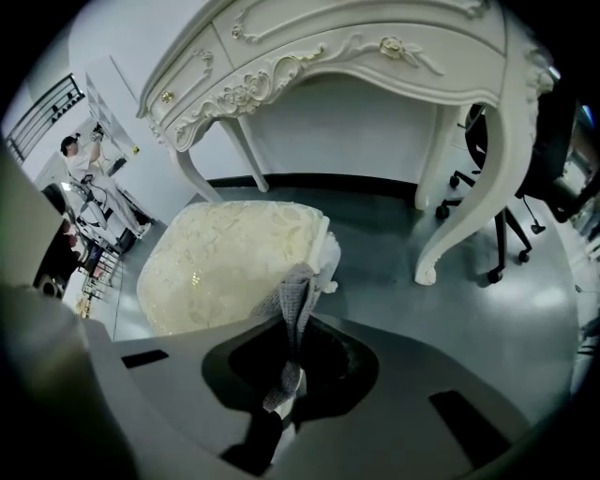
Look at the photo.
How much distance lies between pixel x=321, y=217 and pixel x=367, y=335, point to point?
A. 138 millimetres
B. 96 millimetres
A
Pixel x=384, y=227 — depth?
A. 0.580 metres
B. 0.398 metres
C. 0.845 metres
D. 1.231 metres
A
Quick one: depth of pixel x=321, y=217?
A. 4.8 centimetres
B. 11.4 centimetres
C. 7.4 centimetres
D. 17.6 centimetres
D
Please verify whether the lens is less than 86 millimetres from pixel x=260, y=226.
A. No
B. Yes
A
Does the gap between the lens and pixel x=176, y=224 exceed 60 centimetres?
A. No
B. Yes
A
